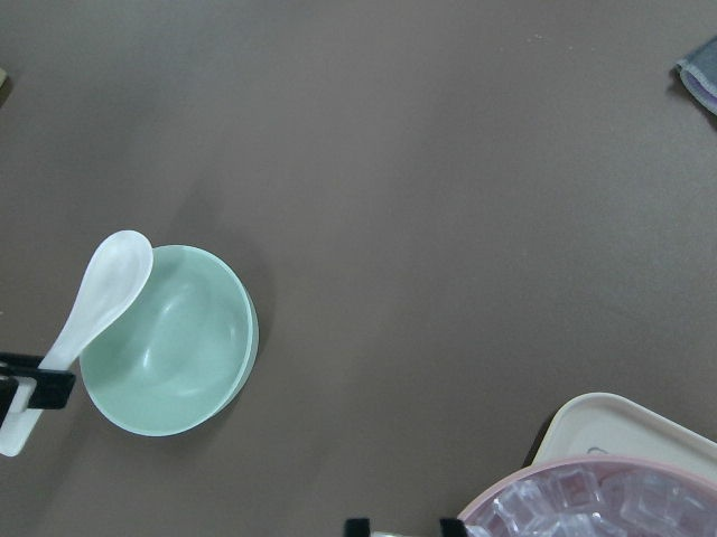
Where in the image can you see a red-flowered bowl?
not in the image

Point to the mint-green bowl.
(180, 358)

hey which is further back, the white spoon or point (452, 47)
point (452, 47)

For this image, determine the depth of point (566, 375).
roughly 35.6 centimetres

